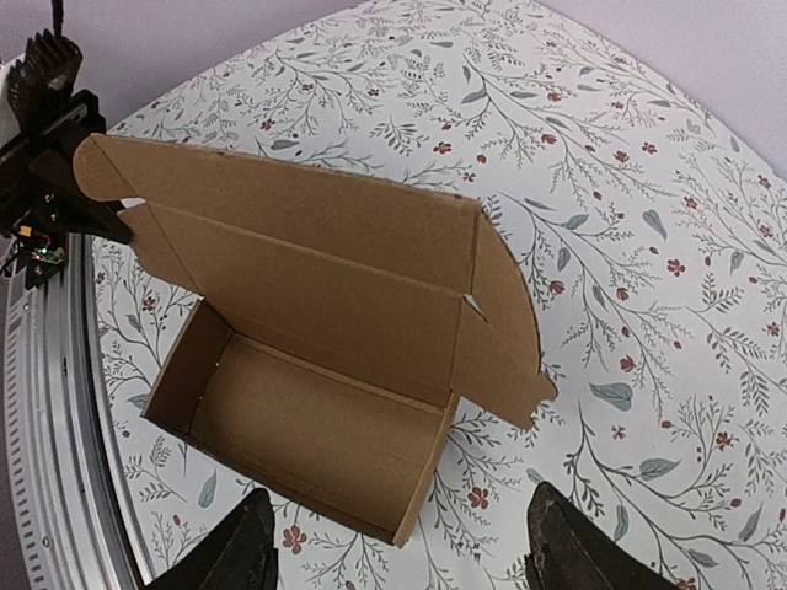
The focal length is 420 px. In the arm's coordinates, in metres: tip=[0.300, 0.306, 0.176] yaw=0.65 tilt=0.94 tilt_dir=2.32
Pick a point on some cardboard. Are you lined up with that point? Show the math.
Cardboard: at (364, 304)
Where the gripper would land if lowered vertically: (437, 505)
Offset right in the picture ~ -0.021 m
Offset up in the picture ~ 0.084 m
Picture right, in the arm's axes = (cos(yaw), sin(yaw)) = (cos(0.65), sin(0.65)) = (0.796, 0.605)
Picture up, in the arm's axes = (-sin(yaw), cos(yaw)) = (-0.605, 0.796)
Move = offset right * picture right + offset up * picture up = -0.021 * (0.796, 0.605) + 0.084 * (-0.605, 0.796) = (-0.068, 0.054) m
Goal = tip + move = (0.300, 0.306) + (-0.068, 0.054) = (0.232, 0.360) m
Length of the move = sqrt((-0.068)**2 + 0.054**2) = 0.087 m
Lined up (within 0.02 m)? 0.087 >= 0.02, so no
